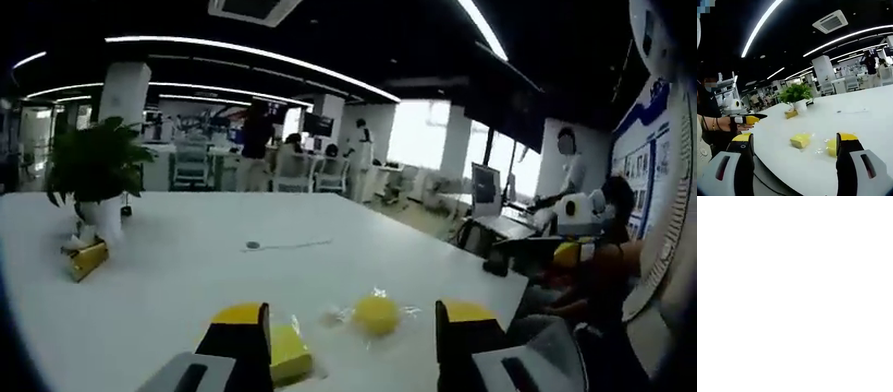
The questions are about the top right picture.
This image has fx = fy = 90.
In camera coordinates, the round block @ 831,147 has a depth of 0.267 m.
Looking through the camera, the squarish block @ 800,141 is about 0.372 m away.
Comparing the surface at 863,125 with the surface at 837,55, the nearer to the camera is the surface at 863,125.
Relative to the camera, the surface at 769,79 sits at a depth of 5.588 m.
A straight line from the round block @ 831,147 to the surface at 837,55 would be 6.780 m long.
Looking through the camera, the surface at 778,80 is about 5.618 m away.
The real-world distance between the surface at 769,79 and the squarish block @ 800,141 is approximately 5.688 m.
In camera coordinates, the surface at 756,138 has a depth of 0.604 m.
